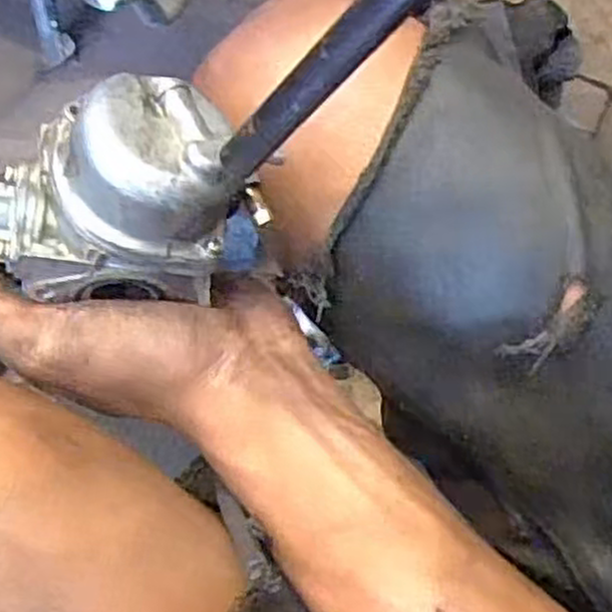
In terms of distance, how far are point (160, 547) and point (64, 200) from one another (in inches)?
4.24

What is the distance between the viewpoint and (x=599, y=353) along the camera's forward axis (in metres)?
0.302

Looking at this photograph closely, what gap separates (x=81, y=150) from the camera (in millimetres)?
233

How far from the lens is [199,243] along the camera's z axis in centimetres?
25.5

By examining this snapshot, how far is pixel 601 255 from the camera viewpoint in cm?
30.1

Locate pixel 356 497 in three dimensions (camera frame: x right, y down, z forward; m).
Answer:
(0.016, 0.062, 0.257)

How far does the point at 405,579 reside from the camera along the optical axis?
0.244 m

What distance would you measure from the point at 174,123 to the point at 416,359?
14.5cm

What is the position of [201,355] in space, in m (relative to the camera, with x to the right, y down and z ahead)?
(-0.035, 0.017, 0.265)

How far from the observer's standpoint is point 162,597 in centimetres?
22.0

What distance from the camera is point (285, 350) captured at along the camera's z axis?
284mm

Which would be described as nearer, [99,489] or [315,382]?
[99,489]

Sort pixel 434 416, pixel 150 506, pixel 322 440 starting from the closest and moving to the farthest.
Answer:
1. pixel 150 506
2. pixel 322 440
3. pixel 434 416

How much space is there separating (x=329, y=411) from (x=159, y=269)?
0.076 metres

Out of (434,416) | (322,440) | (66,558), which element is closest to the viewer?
(66,558)

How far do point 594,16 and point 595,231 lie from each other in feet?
2.437

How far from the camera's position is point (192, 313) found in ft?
0.882

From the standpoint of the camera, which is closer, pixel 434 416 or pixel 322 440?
pixel 322 440

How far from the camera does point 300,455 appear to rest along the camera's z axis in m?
0.263

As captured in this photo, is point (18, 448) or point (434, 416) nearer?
point (18, 448)

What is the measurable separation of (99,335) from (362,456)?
0.095 m

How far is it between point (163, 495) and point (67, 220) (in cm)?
9.1

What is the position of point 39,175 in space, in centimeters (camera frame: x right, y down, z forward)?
(-8.4, -4.1, 25.0)
